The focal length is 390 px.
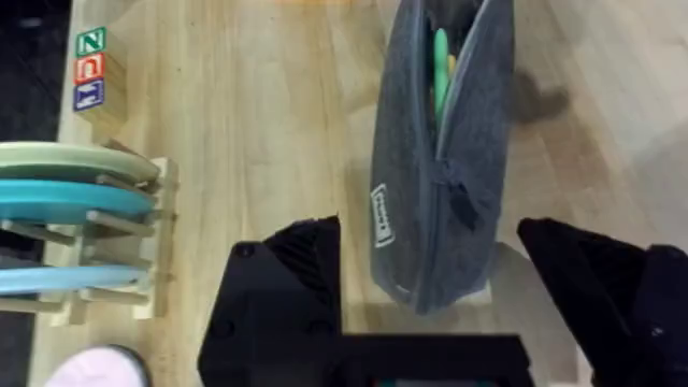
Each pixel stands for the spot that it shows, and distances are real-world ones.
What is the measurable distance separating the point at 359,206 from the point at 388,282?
0.220 feet

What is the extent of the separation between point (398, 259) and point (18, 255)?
145.7 cm

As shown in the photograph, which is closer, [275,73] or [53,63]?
[275,73]

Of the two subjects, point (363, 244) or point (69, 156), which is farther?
point (363, 244)

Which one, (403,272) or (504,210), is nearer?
(403,272)

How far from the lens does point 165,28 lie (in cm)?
39.0

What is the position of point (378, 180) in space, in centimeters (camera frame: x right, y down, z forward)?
(2.4, -1.1, 24.9)

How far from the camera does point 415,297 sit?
21.7 cm

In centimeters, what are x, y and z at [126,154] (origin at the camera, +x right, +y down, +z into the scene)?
(-14.1, -2.8, 25.7)

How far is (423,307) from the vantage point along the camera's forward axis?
21.9 cm

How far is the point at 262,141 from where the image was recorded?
1.071 ft

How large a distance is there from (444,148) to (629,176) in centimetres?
16.1

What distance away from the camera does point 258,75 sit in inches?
13.78

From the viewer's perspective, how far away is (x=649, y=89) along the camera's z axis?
28.5 centimetres

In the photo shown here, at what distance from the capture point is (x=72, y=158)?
0.230 m

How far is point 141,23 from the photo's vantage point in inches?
15.67

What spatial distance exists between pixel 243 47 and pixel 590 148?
0.300 m
